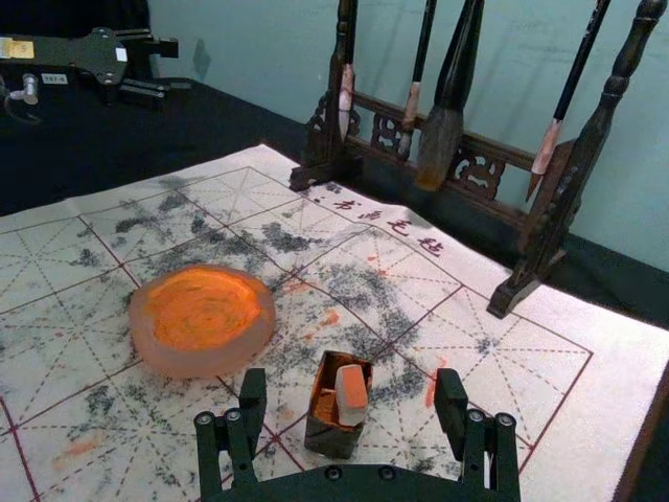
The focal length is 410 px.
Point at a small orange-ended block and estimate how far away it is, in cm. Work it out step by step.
Location: (349, 384)
Edge pixels: (349, 365), (354, 426)
Apparent size = √((354 − 349)² + (426 − 365)²) = 61 px
Real size ≈ 2.6 cm
Depth = focal length × real size / apparent size = 410 × 2.6 / 61 = 17.5 cm
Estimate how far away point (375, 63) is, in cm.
51.9
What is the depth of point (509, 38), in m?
0.399
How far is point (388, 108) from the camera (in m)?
0.383
